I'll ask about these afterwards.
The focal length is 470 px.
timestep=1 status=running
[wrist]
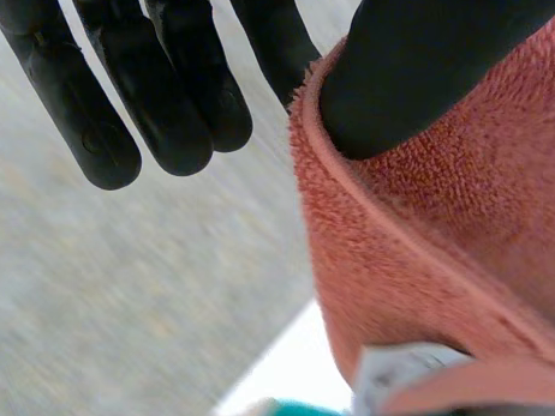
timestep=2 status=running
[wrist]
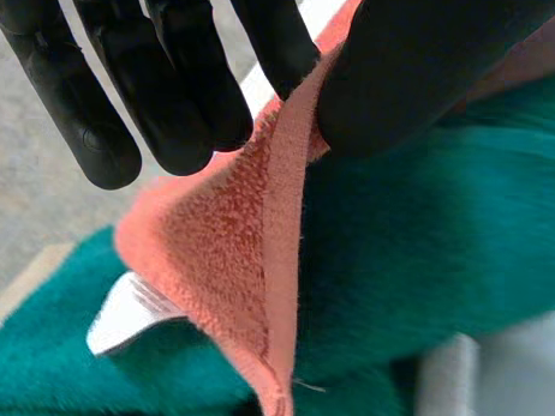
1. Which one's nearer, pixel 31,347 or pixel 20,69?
Closer: pixel 31,347
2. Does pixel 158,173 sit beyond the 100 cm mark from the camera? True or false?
False.
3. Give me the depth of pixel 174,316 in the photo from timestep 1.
It's about 67.5 cm away.
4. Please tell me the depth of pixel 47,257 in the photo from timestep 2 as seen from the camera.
30.6 cm, roughly.
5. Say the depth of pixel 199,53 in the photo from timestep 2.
The depth is 12.9 cm.
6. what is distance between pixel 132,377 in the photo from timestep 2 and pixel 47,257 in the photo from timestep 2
approx 16.1 cm
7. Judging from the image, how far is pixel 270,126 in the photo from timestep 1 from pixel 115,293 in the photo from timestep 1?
Estimated: 32.8 cm.
